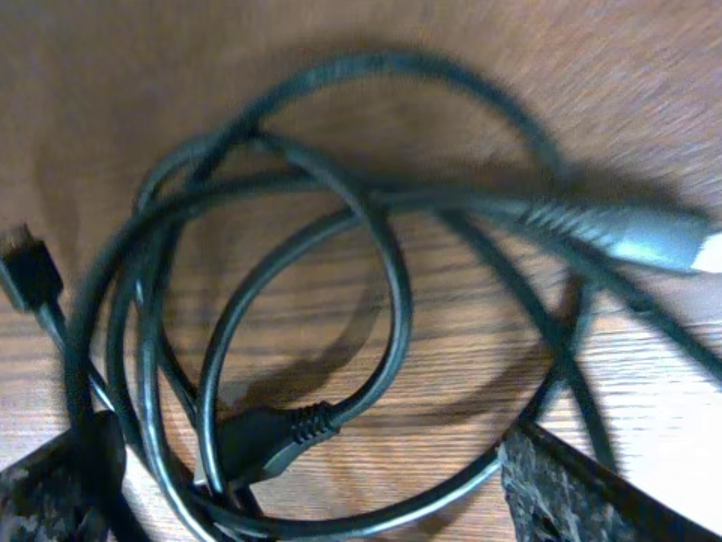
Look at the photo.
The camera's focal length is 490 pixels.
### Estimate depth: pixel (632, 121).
12.4 cm

